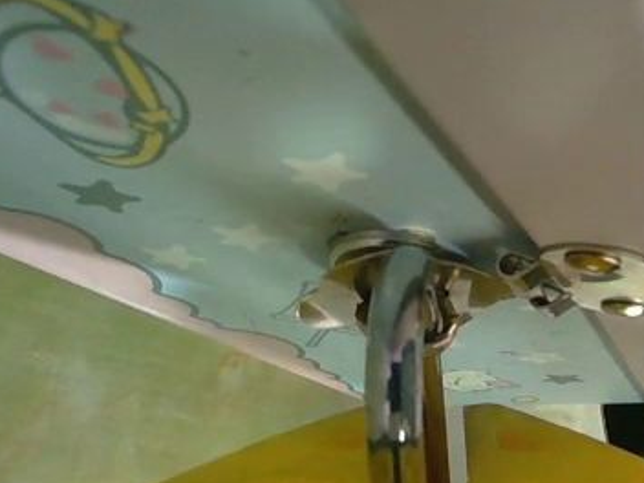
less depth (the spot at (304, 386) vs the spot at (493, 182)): The spot at (493, 182)
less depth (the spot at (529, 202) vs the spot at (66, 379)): The spot at (529, 202)
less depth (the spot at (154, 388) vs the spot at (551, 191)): The spot at (551, 191)
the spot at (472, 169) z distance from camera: 6 cm
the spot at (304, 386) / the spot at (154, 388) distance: 4 cm
